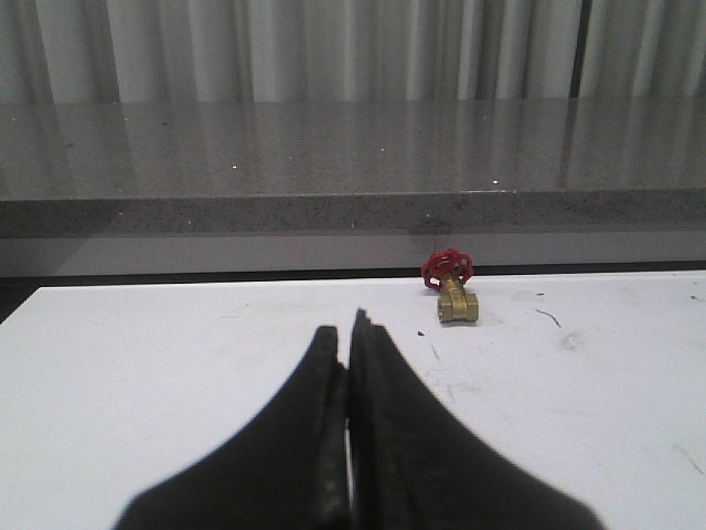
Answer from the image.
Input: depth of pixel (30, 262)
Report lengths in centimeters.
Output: 57.4
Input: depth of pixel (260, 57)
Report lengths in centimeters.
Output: 110.9
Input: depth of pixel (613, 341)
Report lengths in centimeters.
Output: 46.2
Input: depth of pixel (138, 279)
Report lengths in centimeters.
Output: 58.3
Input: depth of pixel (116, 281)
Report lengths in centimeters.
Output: 58.1
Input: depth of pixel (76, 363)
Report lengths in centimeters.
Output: 44.4
